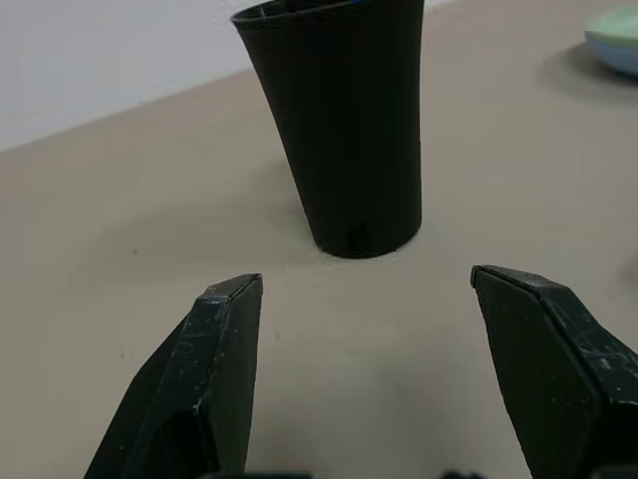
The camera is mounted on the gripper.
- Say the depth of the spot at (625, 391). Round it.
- Maybe 6 cm.
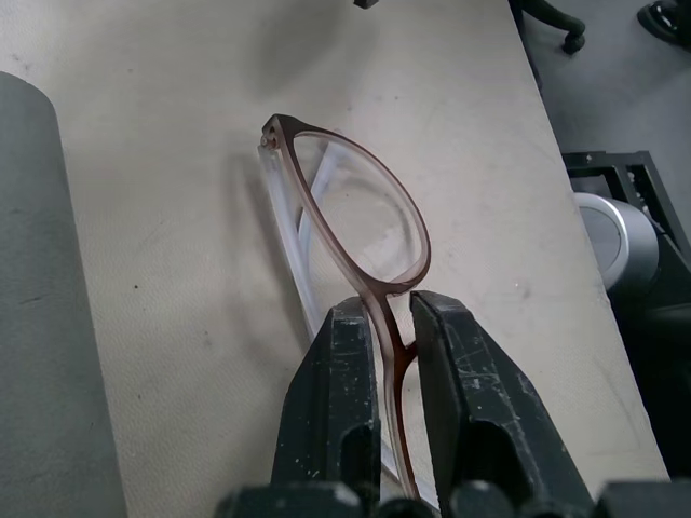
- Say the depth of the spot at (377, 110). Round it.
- Maybe 15 cm.
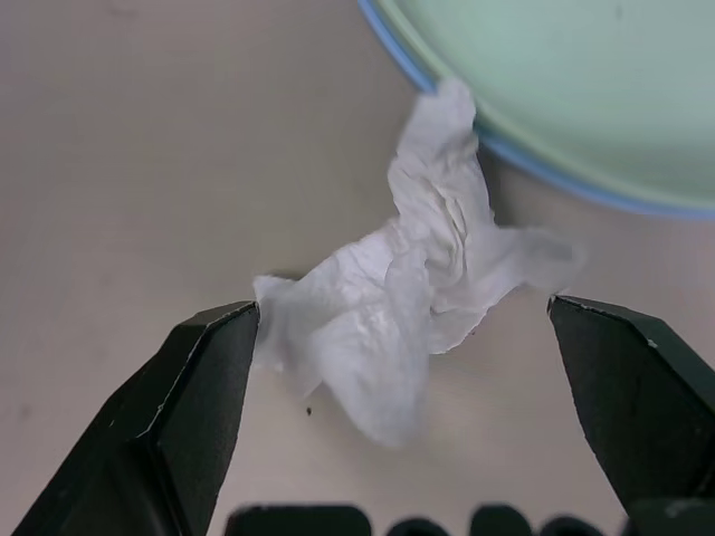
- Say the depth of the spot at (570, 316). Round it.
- Maybe 9 cm.
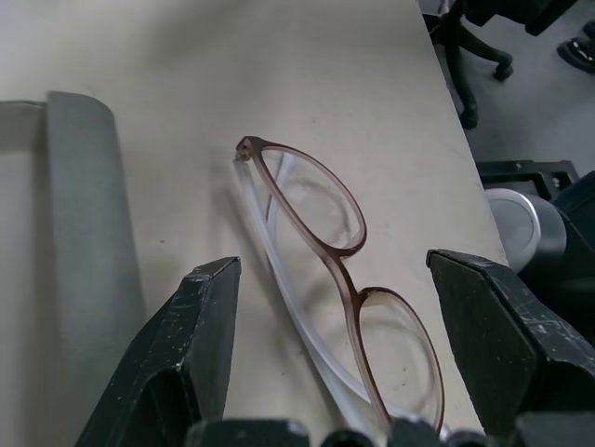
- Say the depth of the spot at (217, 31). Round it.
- Maybe 18 cm.
